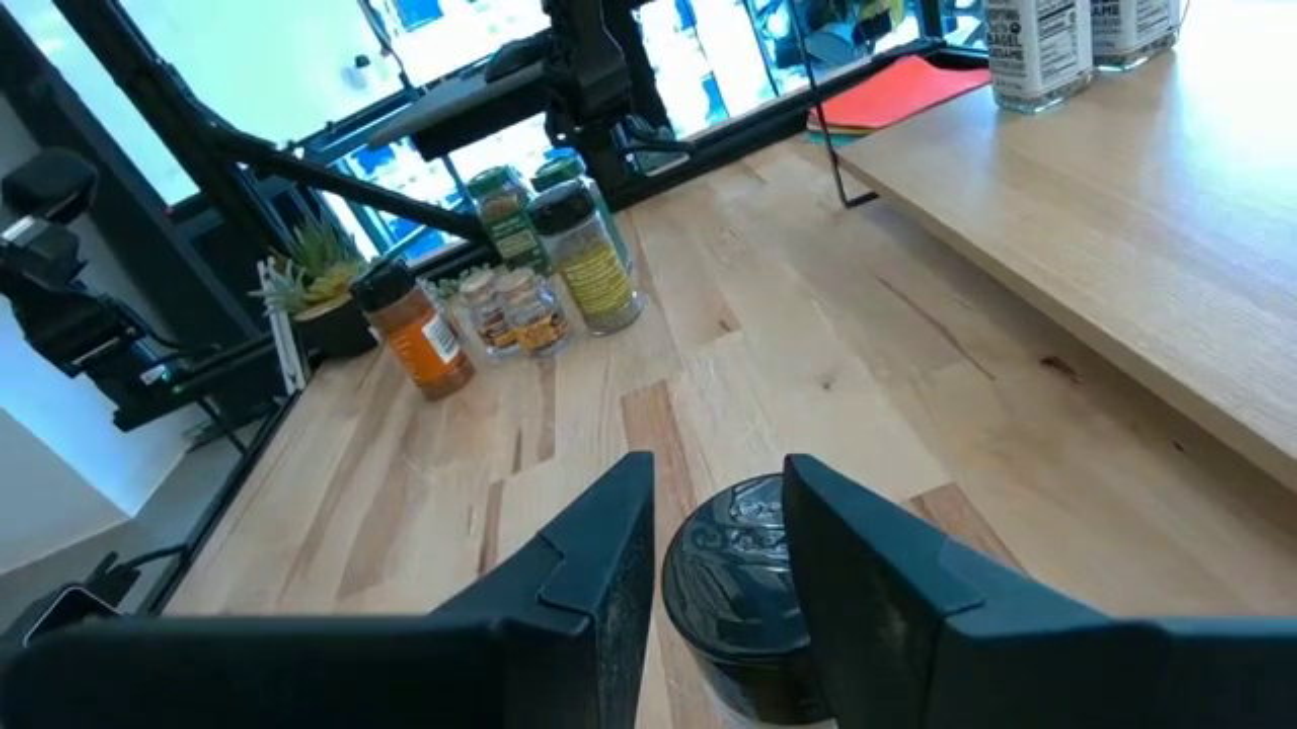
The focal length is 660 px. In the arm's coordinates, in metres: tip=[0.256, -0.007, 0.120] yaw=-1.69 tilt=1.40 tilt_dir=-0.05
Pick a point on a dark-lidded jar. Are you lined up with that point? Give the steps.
Dark-lidded jar: at (740, 588)
Going straight down, the gripper lands at: (764, 575)
Gap right in the picture: about -0.005 m
Gap up in the picture: about -0.002 m
Picture right, in the arm's axes = (cos(yaw), sin(yaw)) = (cos(-1.69), sin(-1.69)) = (-0.119, -0.993)
Picture up, in the arm's axes = (-sin(yaw), cos(yaw)) = (0.993, -0.119)
Move = gap right * picture right + gap up * picture up = -0.005 * (-0.119, -0.993) + (-0.002) * (0.993, -0.119) = (-0.001, 0.005) m
Target = tip + move = (0.256, -0.007) + (-0.001, 0.005) = (0.255, -0.002) m
Distance to move = sqrt((-0.001)^2 + 0.005^2) = 0.005 m
Lined up (within 0.02 m)? 0.005 < 0.02, so yes
